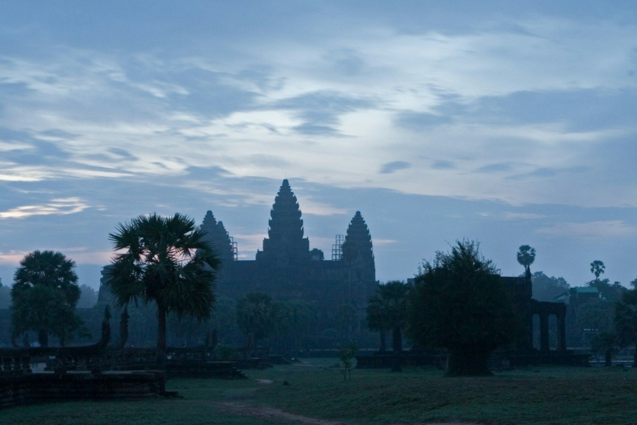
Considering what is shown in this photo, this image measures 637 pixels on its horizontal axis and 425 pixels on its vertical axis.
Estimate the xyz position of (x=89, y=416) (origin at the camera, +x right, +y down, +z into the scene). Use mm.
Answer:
(-6125, 5448, 23878)

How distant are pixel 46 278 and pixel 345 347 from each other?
26219 mm

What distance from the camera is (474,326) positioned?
44828 millimetres

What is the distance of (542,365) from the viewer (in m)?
76.1

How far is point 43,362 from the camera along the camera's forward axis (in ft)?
137

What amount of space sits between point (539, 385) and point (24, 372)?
1779 cm

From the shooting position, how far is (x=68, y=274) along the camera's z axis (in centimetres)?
6831

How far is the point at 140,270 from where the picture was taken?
42895 mm

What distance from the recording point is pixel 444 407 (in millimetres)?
23458

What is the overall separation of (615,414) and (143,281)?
26734 mm

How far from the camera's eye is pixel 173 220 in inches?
1720

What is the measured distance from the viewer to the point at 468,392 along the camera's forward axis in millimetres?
25050

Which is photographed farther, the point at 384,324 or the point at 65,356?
the point at 384,324

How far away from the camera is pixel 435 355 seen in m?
71.7

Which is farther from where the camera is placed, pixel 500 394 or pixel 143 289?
pixel 143 289

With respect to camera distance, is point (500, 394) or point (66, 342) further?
point (66, 342)

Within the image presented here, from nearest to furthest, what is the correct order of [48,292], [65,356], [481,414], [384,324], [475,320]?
[481,414] < [65,356] < [475,320] < [48,292] < [384,324]

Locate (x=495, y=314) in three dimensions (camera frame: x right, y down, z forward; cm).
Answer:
(884, 509, 4520)

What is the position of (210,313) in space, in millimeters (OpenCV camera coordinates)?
(-5255, 4902, 43584)

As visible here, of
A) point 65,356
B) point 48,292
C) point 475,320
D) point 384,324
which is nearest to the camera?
point 65,356

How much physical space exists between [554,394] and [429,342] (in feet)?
74.3

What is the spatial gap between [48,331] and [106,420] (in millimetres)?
43385

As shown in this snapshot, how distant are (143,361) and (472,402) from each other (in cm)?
3110
